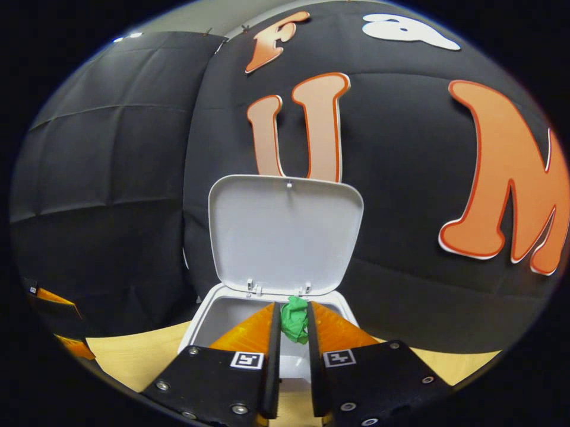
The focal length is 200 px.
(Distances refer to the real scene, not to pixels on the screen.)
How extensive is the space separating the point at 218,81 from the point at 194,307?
1325 mm

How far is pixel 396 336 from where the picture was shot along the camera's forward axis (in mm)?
349

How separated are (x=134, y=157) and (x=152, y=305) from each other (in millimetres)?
796

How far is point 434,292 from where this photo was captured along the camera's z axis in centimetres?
27.7

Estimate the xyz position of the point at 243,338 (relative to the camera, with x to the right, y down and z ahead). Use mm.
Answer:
(-23, 77, 81)

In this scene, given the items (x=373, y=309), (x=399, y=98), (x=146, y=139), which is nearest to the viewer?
(x=399, y=98)

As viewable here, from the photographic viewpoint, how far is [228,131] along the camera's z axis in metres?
0.583

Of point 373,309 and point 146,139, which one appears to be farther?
point 146,139

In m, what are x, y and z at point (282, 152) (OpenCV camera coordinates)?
(-0.006, -0.177, 0.462)

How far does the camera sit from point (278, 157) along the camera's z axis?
0.466 meters

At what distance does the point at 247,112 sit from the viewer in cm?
51.4

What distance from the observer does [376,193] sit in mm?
334

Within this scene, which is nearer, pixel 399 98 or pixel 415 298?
pixel 399 98

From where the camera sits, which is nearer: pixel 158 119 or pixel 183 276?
pixel 158 119

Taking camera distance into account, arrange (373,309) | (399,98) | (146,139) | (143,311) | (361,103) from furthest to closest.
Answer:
(143,311), (146,139), (373,309), (361,103), (399,98)

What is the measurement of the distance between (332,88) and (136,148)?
2.392ft

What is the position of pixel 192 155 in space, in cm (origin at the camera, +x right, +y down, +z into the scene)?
(-38.9, -27.8, 70.3)

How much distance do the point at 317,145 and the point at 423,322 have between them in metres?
0.529

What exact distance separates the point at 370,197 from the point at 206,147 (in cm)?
61.2

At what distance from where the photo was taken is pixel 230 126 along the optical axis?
575 millimetres

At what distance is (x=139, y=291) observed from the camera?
0.636m

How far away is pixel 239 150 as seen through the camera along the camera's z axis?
1.839 feet

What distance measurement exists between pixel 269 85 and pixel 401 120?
1.303 feet
